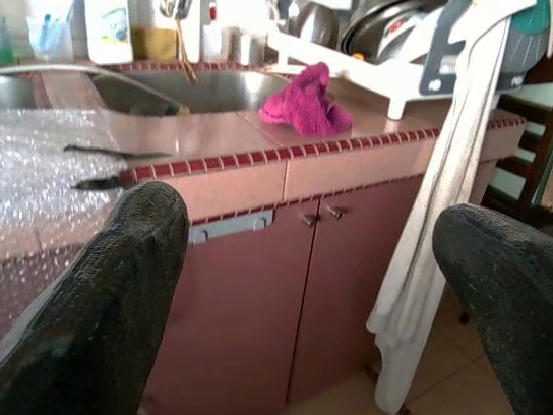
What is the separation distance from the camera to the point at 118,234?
0.076 meters

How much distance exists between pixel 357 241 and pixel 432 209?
0.509ft

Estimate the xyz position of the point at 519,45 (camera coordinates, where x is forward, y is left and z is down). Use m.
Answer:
(0.627, -0.389, -0.259)

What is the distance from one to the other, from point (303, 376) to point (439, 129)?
0.630 meters

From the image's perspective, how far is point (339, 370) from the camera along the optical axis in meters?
1.030

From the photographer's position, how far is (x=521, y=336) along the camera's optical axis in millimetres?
71

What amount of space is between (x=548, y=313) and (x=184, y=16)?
933 mm

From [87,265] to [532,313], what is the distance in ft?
0.242

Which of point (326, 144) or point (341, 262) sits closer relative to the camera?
point (326, 144)

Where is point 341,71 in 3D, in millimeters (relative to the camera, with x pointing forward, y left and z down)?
(751, -120, -253)

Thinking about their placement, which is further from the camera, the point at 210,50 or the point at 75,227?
the point at 210,50

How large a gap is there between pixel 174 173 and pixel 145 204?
0.382m

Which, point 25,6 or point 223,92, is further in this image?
point 223,92

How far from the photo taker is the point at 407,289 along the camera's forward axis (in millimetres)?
791

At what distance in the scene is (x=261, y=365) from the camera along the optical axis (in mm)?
849

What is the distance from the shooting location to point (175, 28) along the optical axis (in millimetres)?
924

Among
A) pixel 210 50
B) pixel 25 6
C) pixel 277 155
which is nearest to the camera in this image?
pixel 277 155

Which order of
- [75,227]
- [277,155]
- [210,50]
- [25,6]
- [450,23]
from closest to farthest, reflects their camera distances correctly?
[75,227] < [277,155] < [450,23] < [25,6] < [210,50]

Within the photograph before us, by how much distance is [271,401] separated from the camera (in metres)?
0.943

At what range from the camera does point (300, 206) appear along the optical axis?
665mm

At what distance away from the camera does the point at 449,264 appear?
0.097 meters

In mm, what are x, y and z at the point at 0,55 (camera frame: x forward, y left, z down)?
(749, 499, -276)

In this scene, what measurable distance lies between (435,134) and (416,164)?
5.7cm
